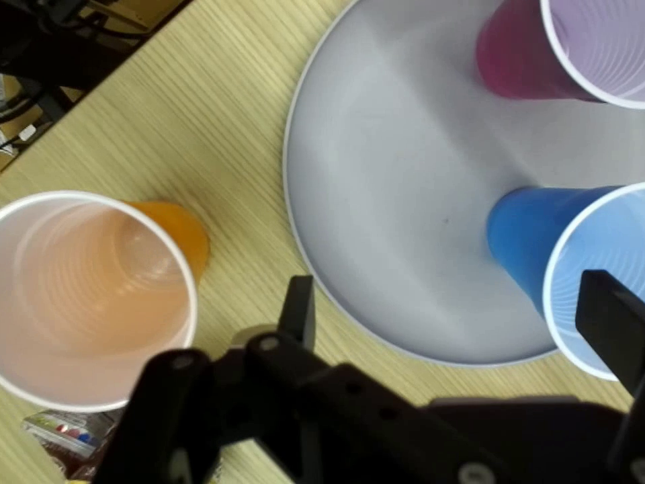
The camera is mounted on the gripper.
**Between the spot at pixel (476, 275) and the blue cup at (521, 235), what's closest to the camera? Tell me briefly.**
The closer one is the blue cup at (521, 235).

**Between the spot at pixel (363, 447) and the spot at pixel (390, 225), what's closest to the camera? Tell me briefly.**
The closer one is the spot at pixel (363, 447).

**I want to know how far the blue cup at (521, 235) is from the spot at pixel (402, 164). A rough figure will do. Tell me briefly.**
I get 9cm.

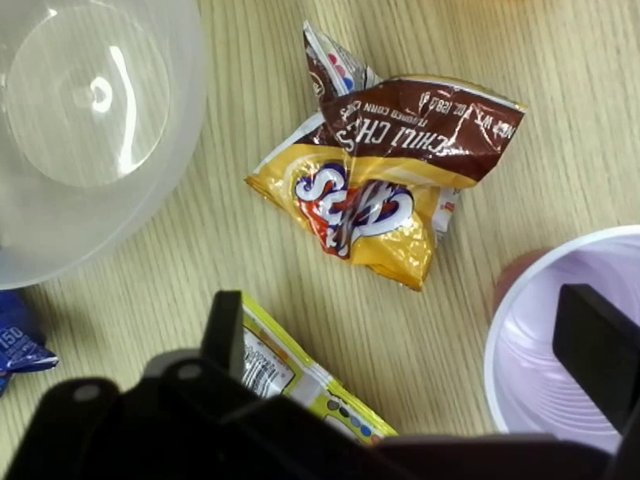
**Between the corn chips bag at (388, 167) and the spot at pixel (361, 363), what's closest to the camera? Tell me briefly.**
The closer one is the corn chips bag at (388, 167).

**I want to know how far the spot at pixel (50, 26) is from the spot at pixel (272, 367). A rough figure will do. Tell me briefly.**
I get 24cm.

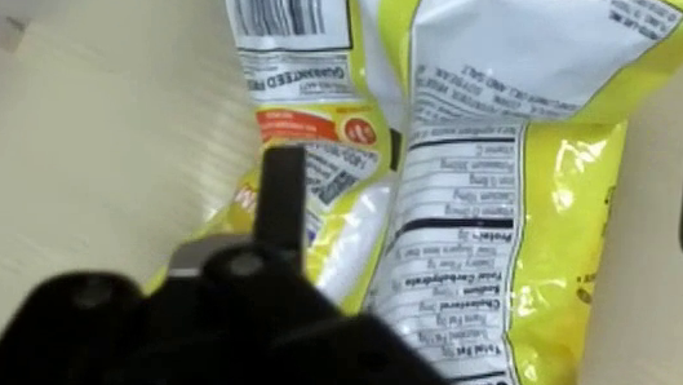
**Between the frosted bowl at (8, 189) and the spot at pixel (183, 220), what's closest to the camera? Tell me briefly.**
The closer one is the frosted bowl at (8, 189).

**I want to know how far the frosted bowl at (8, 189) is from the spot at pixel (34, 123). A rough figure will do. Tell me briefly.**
I get 2cm.

